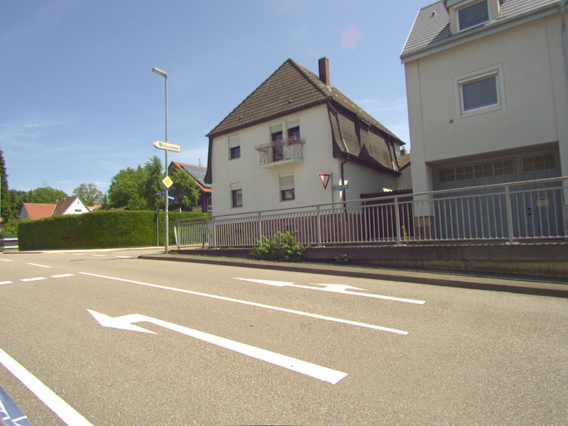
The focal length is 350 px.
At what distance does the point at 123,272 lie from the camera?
36.8 ft

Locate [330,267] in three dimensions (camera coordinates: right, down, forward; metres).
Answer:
(1.31, 1.49, 10.12)

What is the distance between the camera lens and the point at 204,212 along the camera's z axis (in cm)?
3786

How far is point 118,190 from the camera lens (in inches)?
2856

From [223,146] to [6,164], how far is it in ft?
156

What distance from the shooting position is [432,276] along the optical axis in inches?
320

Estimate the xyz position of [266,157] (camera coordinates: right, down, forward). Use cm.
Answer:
(-95, -300, 1950)

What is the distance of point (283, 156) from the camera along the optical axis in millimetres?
18757

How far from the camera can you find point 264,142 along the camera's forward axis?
64.3ft

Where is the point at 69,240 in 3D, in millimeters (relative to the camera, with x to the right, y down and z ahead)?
(-16999, 2112, 27481)

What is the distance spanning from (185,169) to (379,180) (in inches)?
995

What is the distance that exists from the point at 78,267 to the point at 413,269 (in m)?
11.9

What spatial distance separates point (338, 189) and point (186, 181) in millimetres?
21297

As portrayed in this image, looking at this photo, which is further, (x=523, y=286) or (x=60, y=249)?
(x=60, y=249)

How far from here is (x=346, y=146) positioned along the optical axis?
57.6 feet

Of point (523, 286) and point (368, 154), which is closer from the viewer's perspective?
point (523, 286)

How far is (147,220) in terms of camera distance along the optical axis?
29.3 meters

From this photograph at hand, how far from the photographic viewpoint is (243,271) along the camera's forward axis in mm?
10602

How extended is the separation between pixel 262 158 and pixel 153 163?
17.3 metres

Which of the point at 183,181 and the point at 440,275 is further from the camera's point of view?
the point at 183,181

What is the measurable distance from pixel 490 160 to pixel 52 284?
16.0m

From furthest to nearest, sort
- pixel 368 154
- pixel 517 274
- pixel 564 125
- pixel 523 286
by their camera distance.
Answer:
pixel 368 154, pixel 564 125, pixel 517 274, pixel 523 286

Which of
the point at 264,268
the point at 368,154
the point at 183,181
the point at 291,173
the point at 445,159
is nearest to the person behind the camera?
the point at 264,268
